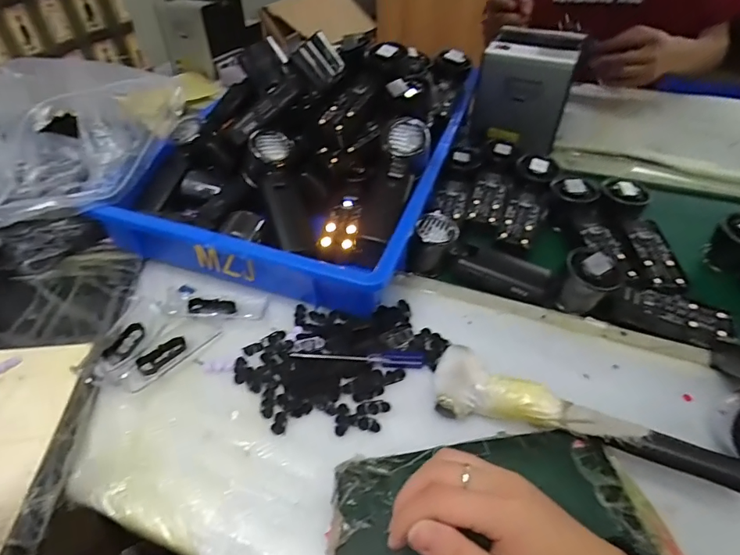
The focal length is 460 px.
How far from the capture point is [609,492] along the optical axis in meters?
0.335

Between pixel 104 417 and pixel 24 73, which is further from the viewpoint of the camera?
pixel 24 73

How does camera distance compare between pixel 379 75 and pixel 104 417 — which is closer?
pixel 104 417

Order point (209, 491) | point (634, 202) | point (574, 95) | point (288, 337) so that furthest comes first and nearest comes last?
point (574, 95) → point (634, 202) → point (288, 337) → point (209, 491)

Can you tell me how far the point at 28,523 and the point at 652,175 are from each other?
81.7 centimetres

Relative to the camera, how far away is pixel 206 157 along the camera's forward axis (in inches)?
23.45

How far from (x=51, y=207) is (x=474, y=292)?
0.467 metres

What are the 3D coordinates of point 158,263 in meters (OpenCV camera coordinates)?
(-0.258, -0.016, 0.553)

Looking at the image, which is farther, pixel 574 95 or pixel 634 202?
pixel 574 95

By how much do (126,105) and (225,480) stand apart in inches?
17.04

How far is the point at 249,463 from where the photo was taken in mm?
372

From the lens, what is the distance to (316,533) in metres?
0.332

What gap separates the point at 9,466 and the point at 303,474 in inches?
9.32

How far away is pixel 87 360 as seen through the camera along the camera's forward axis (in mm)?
433

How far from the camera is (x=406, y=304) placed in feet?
1.635

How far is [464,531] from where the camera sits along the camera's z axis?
248 millimetres

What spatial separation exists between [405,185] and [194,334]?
284 millimetres

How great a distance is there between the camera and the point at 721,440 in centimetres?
37.6

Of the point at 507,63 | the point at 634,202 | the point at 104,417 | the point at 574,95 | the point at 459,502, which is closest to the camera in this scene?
the point at 459,502

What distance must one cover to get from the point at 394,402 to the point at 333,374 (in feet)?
0.206

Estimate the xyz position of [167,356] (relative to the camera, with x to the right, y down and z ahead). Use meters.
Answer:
(-0.197, 0.076, 0.443)

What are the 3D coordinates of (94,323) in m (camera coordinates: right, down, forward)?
(-0.290, 0.048, 0.477)

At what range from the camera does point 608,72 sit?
2.727 ft
